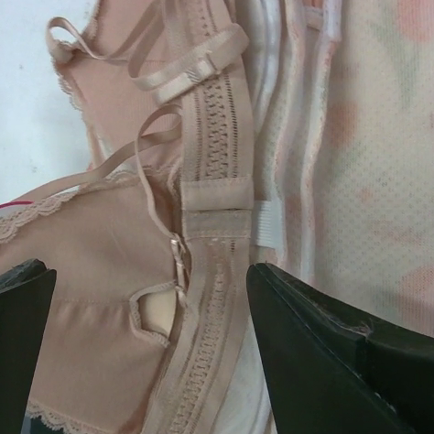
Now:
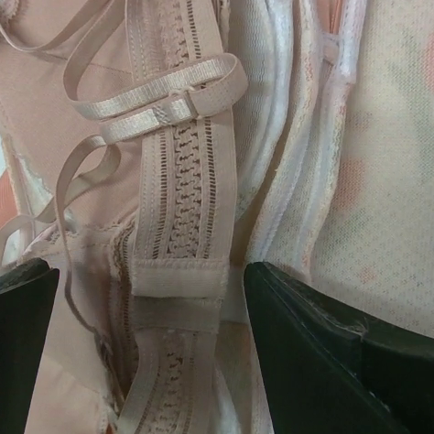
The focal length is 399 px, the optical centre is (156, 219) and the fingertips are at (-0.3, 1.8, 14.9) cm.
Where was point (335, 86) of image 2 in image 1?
[322, 45]
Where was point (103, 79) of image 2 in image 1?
[156, 67]
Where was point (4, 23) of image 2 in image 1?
[88, 43]
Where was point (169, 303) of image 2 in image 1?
[211, 216]
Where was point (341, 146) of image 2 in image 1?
[329, 89]
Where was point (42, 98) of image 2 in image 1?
[115, 92]
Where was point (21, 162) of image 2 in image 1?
[97, 145]
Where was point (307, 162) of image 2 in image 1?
[305, 106]
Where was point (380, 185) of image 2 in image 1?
[370, 119]
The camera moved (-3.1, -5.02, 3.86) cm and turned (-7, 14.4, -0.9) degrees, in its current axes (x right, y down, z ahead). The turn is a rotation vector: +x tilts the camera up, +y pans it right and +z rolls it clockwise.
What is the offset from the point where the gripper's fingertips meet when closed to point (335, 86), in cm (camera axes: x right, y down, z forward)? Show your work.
In image 1: (322, 45)
Lens distortion: small
Without the rotation = (322, 45) rotated by (7, -14.4, 0.9) degrees = (223, 0)
Shift in x = 223 - 335 = -112 px
Pixels from centre = 223 - 156 = 67 px
Depth = (focal length · move right - pixels from centre · move ahead) / shift = (399 · (-3.1) - 67 · 3.86) / (-112) = (-1236.9 - 258.62) / (-112) = -1495.52 / (-112) = 13.4 cm
Right of the camera = (x - centre x) · depth / focal length = (335 - 156) · 13.4 / 399 = 6.0 cm
Down from the camera = (y - centre y) · depth / focal length = (86 - 219) · 13.4 / 399 = -4.5 cm
From the fingertips = (right, down, depth) - fingertips = (6.0, -4.5, 13.4) - (-0.3, 1.8, 14.9) = (6.3, -6.3, -1.5) cm
Would closing now pinch that exact spot? no
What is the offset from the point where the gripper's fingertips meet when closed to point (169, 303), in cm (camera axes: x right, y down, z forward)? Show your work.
In image 1: (211, 216)
Lens distortion: small
Without the rotation = (211, 216) rotated by (7, -14.4, 0.9) degrees = (111, 167)
Shift in y = 167 - 303 = -136 px
Pixels from centre = 167 - 219 = -52 px
Depth = (focal length · move down - pixels from centre · move ahead) / shift = (399 · (-5.02) - (-52) · 3.86) / (-136) = (-2002.98 - (-200.72)) / (-136) = -1802.26 / (-136) = 13.3 cm
Right of the camera = (x - centre x) · depth / focal length = (169 - 156) · 13.3 / 399 = 0.4 cm
Down from the camera = (y - centre y) · depth / focal length = (303 - 219) · 13.3 / 399 = 2.8 cm
From the fingertips = (right, down, depth) - fingertips = (0.4, 2.8, 13.3) - (-0.3, 1.8, 14.9) = (0.7, 1.0, -1.6) cm
Would closing now pinch that exact spot? yes
